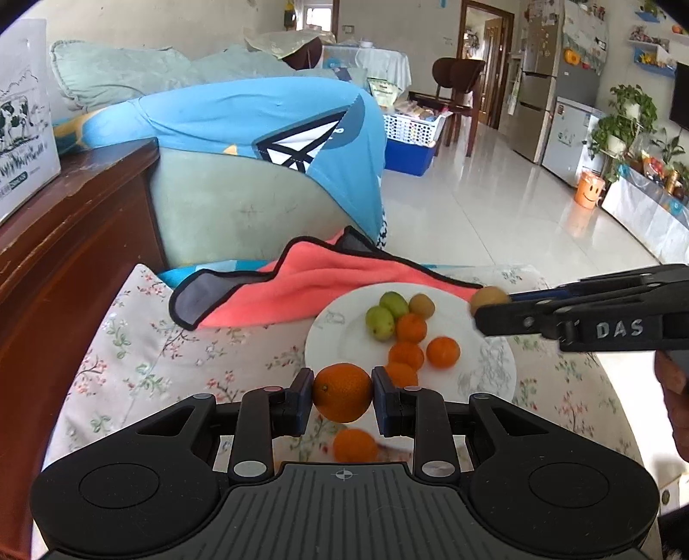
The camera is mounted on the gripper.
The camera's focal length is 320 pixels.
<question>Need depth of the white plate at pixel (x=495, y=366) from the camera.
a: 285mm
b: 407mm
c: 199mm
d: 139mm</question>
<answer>a</answer>
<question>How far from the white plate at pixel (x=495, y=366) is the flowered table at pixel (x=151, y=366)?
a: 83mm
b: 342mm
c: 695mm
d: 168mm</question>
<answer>b</answer>
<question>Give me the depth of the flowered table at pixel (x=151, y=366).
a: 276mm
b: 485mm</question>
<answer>a</answer>
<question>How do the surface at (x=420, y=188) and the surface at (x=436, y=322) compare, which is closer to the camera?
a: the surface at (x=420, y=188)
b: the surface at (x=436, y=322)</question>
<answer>b</answer>
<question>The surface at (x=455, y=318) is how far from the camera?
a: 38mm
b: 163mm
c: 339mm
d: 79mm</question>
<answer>c</answer>
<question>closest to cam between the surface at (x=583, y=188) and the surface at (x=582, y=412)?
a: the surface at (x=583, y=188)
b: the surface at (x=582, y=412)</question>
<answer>b</answer>
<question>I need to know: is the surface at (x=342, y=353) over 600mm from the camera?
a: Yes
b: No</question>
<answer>b</answer>
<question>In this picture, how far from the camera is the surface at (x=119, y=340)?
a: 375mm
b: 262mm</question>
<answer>b</answer>
